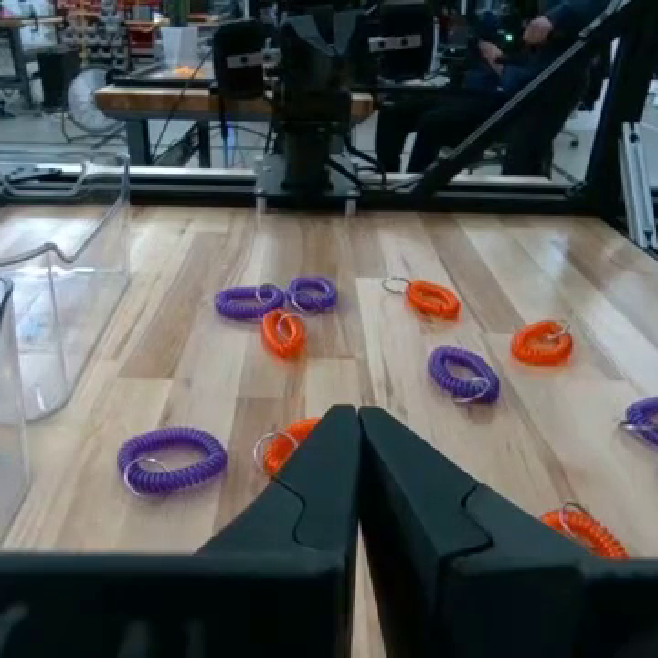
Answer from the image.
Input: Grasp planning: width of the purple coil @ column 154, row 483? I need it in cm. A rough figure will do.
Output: The purple coil @ column 154, row 483: about 5 centimetres.
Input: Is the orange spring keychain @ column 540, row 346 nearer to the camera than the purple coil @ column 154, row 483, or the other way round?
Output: Going with the purple coil.
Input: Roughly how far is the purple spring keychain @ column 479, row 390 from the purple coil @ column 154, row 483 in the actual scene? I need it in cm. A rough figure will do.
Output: About 20 centimetres, straight-line.
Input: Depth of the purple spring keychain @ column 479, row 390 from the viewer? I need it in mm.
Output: Close to 374 millimetres.
